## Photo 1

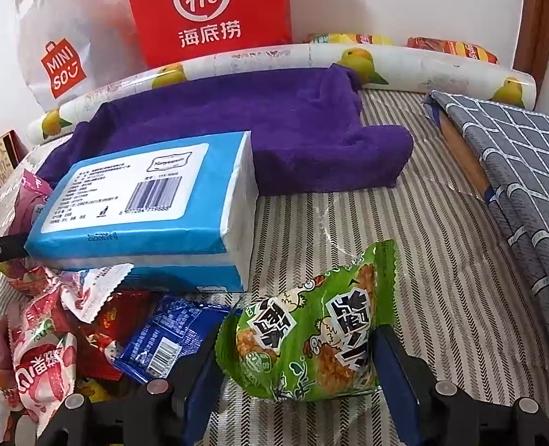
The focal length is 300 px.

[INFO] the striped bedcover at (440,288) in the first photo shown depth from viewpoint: 16cm
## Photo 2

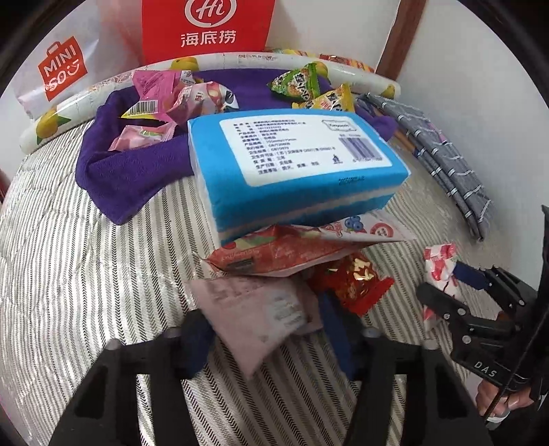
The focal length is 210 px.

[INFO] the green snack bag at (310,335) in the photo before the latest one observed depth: 10cm
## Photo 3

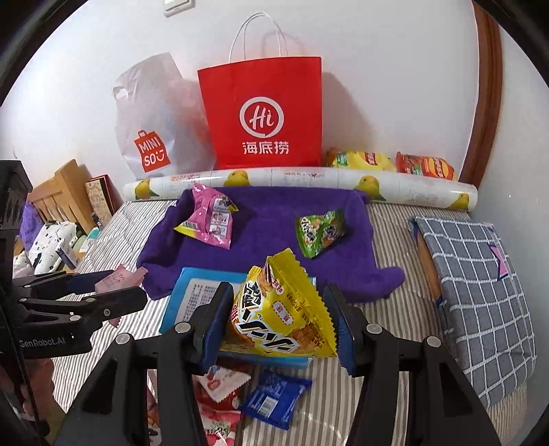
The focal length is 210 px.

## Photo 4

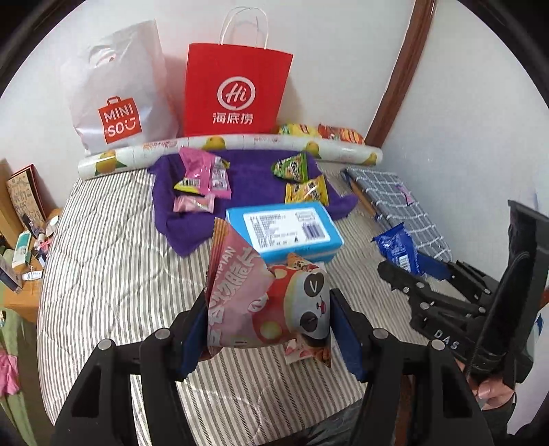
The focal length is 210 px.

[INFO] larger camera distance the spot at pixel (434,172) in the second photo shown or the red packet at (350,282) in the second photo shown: the spot at pixel (434,172) in the second photo shown
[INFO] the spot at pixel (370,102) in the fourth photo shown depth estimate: 60cm
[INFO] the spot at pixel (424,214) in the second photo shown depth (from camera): 20cm
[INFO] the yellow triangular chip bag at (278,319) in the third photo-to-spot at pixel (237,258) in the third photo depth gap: 23cm
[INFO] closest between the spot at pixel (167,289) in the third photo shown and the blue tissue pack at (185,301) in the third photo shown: the blue tissue pack at (185,301) in the third photo shown
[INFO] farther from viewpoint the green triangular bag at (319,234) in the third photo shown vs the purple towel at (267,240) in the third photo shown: the purple towel
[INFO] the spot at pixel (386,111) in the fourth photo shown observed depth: 61cm
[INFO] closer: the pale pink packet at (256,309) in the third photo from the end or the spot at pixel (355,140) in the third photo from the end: the pale pink packet at (256,309) in the third photo from the end
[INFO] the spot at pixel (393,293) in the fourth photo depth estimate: 33cm
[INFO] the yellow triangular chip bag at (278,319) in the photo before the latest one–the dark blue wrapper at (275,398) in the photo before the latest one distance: 15cm
